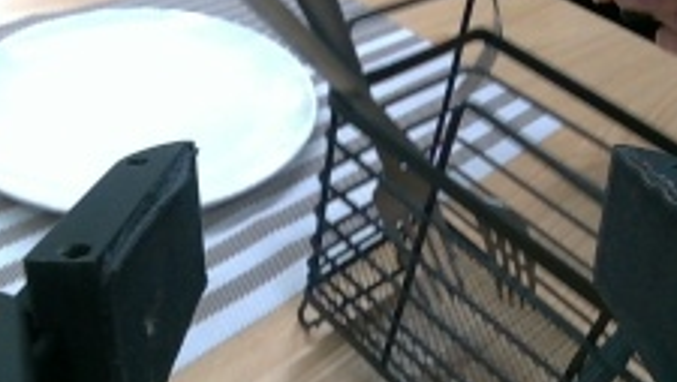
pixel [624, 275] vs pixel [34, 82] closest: Pixel [624, 275]
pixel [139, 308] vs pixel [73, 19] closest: Pixel [139, 308]
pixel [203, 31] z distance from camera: 44.3 centimeters
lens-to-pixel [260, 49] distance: 43.1 centimeters
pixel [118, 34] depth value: 43.1 centimeters
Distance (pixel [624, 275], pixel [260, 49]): 36.3 centimeters
